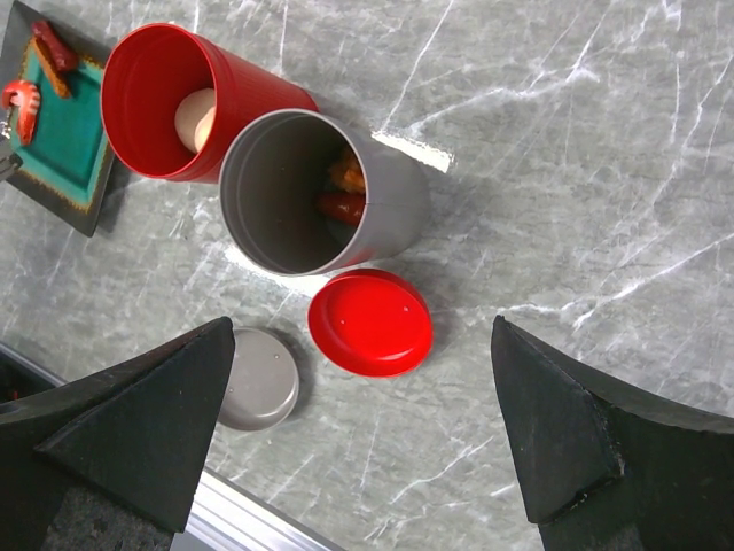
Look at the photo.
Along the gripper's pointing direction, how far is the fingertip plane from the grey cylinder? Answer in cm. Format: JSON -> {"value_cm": 20.2}
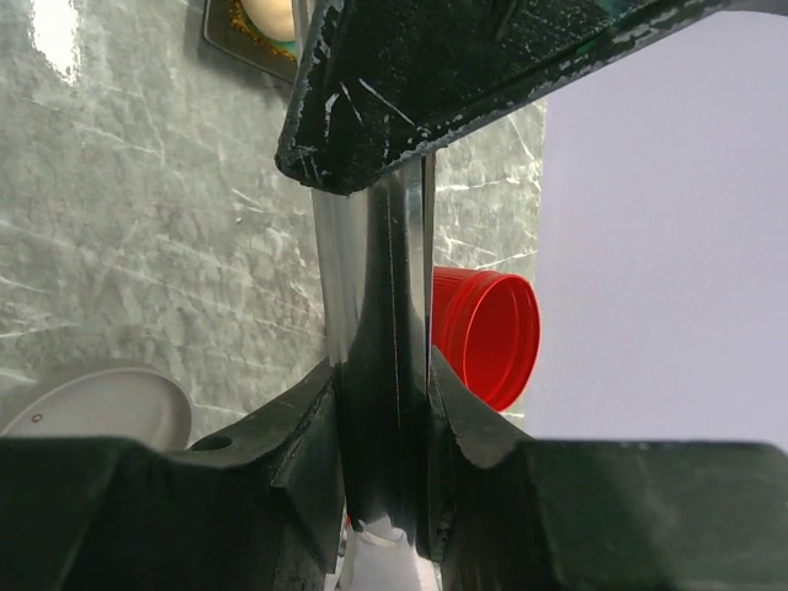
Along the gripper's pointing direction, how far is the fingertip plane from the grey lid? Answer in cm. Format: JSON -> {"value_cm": 6.1}
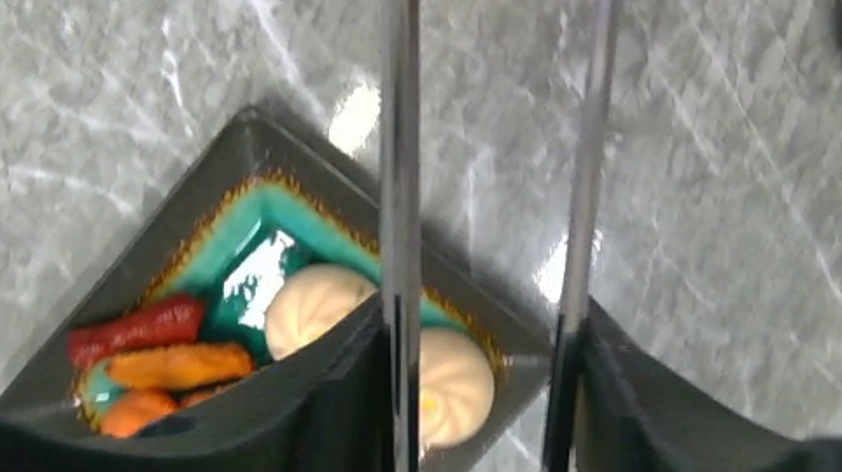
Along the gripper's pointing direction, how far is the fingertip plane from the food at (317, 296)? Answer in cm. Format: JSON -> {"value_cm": 9.6}
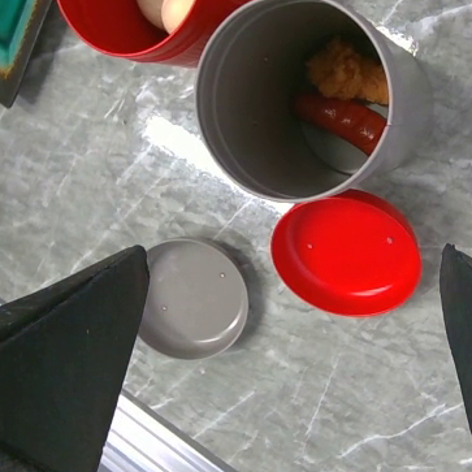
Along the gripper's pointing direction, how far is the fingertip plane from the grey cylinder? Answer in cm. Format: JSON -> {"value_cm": 18.5}
